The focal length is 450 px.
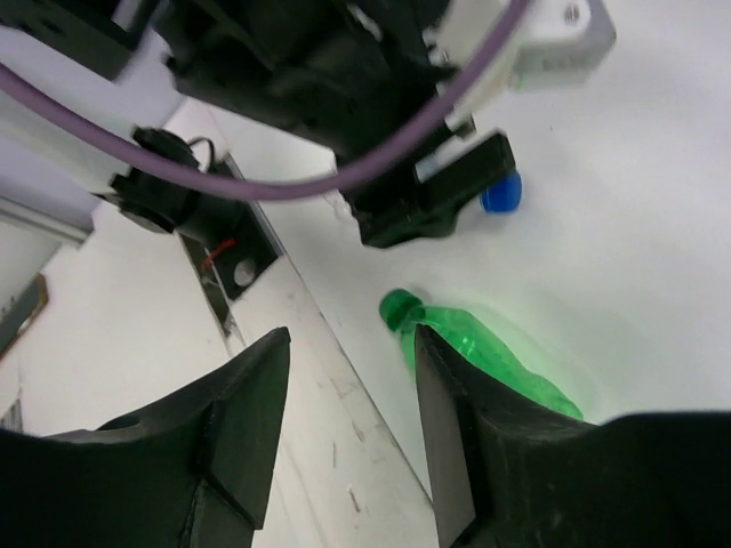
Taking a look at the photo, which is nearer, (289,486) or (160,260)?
(289,486)

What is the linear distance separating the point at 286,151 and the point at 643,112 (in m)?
0.346

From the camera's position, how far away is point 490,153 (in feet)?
0.708

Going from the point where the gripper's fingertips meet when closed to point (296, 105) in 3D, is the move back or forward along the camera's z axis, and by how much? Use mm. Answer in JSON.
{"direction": "forward", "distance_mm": 42}

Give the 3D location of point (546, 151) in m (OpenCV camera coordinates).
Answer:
(0.133, -0.094, 0.333)

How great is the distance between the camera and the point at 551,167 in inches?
12.90

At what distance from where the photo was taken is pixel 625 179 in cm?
29.7

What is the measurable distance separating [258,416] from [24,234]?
2.648 ft

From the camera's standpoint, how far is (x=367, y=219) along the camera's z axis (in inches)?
10.45

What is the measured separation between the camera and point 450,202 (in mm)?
233

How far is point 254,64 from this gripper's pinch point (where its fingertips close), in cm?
11.0

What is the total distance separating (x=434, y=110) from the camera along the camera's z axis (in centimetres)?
18.4

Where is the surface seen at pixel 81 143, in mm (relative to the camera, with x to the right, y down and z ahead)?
(-229, -107, 357)

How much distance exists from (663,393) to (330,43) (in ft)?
0.814

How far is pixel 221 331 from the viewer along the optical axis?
1.541 ft

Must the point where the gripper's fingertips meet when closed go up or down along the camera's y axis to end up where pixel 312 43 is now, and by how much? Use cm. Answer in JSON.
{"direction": "up", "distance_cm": 9.3}

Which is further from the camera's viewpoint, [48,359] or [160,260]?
[48,359]

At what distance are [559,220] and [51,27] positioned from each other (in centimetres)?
29.2

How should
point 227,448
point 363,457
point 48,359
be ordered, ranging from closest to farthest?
1. point 227,448
2. point 363,457
3. point 48,359

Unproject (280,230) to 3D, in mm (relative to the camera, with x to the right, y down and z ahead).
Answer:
(-90, -49, 467)

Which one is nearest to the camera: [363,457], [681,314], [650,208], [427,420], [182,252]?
[427,420]

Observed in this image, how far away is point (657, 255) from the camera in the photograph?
0.272m

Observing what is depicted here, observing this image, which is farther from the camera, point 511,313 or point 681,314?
point 511,313

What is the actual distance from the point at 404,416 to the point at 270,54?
0.840ft

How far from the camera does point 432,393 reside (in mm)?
114

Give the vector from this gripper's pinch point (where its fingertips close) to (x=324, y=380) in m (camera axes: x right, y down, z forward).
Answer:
(-0.030, 0.067, 0.226)

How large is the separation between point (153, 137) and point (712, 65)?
426mm
